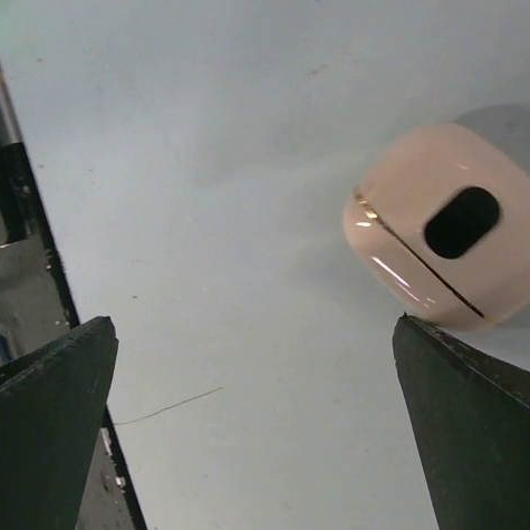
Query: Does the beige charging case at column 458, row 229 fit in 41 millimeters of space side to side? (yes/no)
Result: no
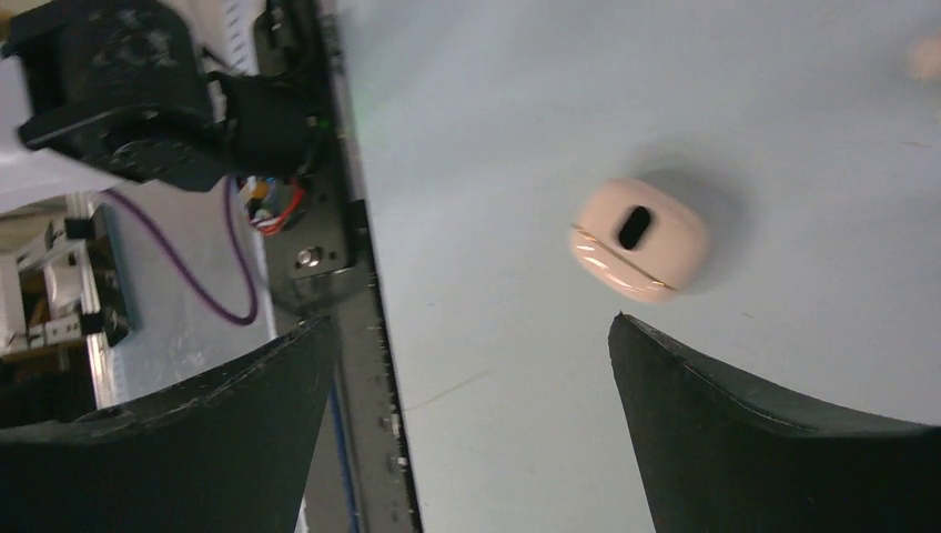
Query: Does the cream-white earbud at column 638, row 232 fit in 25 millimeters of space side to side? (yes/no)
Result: no
